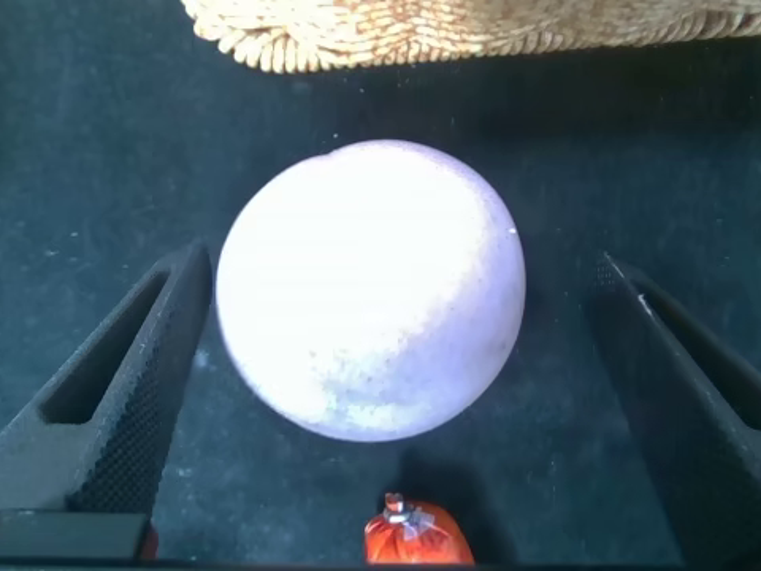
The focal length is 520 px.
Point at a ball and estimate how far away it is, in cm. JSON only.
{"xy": [370, 267], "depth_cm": 9.7}
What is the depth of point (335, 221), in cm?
10.0
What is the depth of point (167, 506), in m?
0.154
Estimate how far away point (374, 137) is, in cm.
12.8
